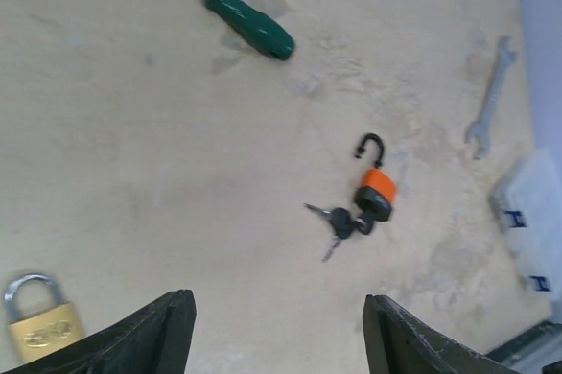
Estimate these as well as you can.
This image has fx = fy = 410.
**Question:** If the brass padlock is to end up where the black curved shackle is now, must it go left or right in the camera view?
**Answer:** right

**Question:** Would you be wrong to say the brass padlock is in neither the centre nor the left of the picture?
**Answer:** yes

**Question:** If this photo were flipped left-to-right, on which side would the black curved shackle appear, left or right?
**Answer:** left

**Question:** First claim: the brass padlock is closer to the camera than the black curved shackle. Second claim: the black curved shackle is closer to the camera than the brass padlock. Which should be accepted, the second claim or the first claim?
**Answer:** the first claim

